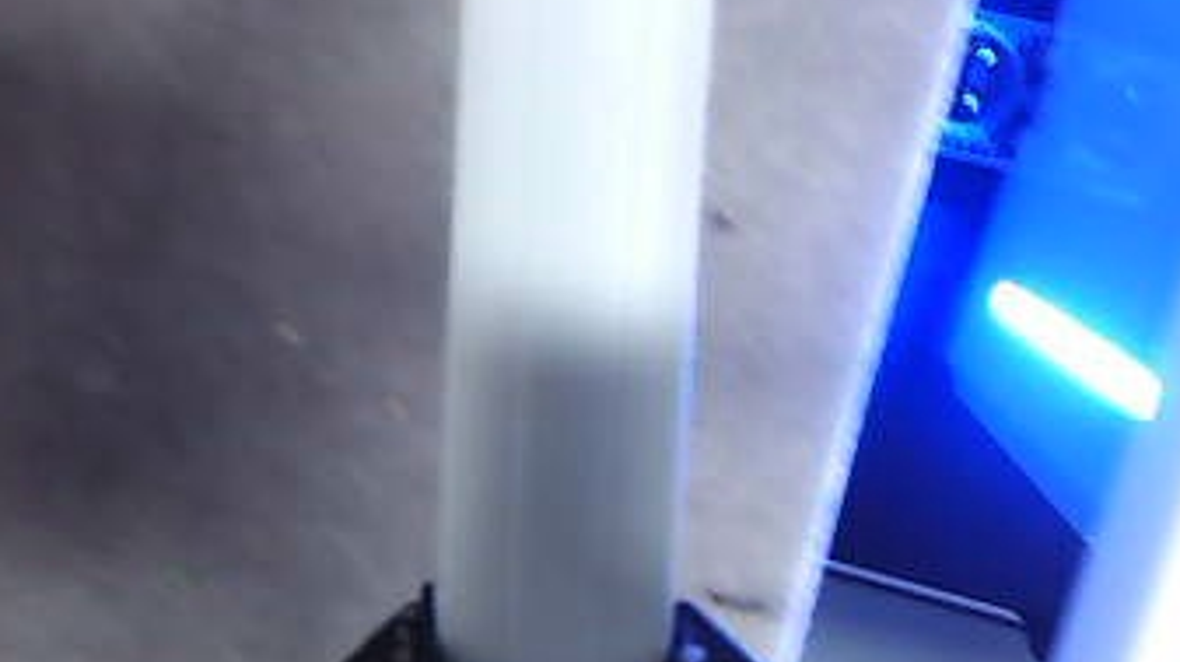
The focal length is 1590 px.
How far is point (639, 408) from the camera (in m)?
0.112
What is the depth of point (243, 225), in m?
0.189
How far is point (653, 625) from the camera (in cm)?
11.5
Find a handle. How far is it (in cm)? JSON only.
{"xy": [572, 197], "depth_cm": 10.9}
